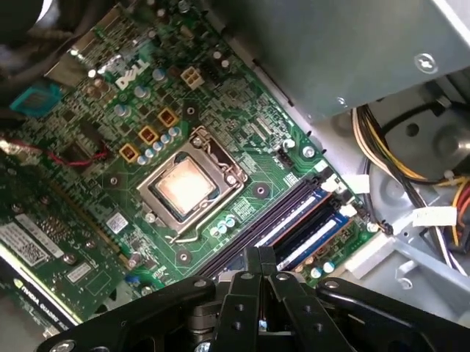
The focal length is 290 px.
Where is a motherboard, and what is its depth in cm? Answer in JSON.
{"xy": [167, 164], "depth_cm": 20.3}
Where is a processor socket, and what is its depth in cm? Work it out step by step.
Position in the image: (200, 176)
Edge pixels: (157, 216), (226, 152)
Apparent size = sqrt((226 - 157)^2 + (216 - 152)^2) = 94 px
Physical size ≈ 6.7 cm
Distance from the camera = focal length * physical size / apparent size = 290 * 6.7 / 94 = 20.7 cm
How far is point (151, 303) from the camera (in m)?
0.098
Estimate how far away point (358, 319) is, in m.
0.099
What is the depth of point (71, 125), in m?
0.205
